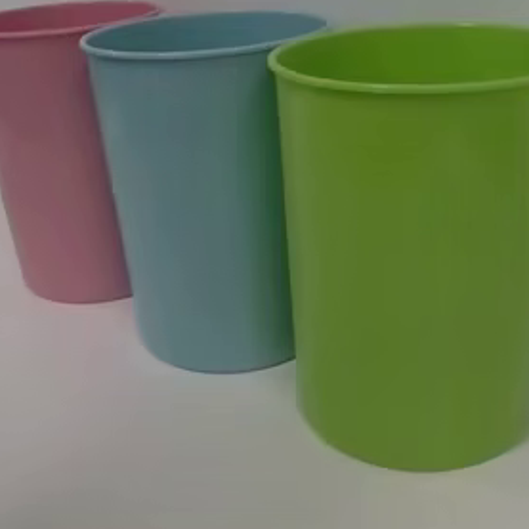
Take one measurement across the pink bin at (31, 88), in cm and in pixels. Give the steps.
Actual size ≈ 26.7 cm
Opposite edges: (56, 5), (69, 300)
Apparent size = √((69 - 56)² + (300 - 5)²) = 295 px
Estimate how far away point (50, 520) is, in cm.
41.8
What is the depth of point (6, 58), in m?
0.533
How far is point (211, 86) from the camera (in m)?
0.426
